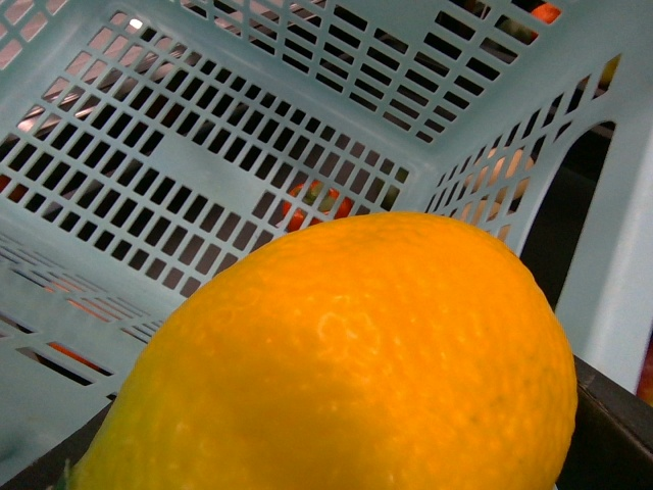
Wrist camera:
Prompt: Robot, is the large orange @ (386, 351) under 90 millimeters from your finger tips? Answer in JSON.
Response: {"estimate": true}

